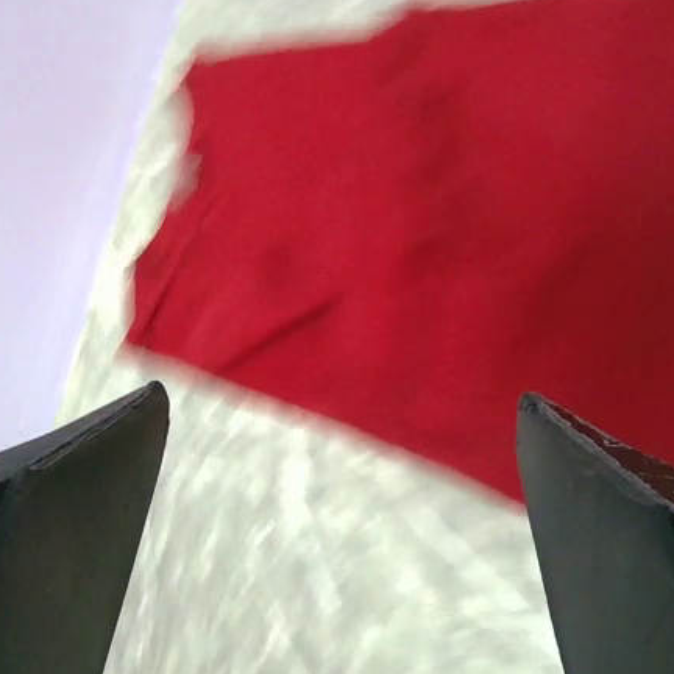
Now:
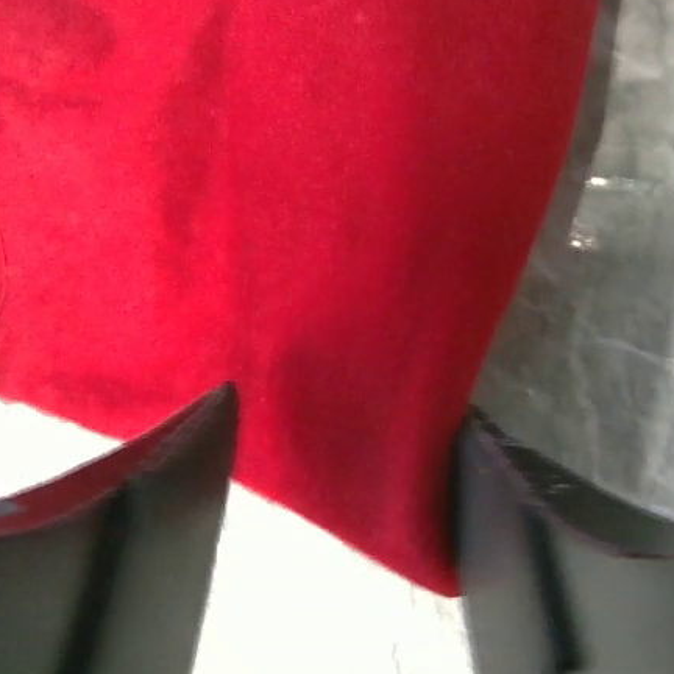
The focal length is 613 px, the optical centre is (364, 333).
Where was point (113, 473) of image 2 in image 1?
on the gripper
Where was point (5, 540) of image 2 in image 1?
on the gripper
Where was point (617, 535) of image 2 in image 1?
on the gripper
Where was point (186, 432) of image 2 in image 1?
on the gripper
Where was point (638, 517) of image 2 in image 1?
on the gripper
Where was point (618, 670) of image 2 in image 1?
on the gripper
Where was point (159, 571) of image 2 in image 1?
on the gripper
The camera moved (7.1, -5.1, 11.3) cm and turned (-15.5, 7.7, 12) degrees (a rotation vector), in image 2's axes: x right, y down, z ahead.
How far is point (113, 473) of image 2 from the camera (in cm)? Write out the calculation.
Same point in image 1: it moves with the camera, so can't triangulate
Depth by eye ≈ 9.2 cm
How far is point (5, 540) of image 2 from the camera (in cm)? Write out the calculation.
Same point in image 1: it moves with the camera, so can't triangulate
Depth by eye ≈ 5.7 cm
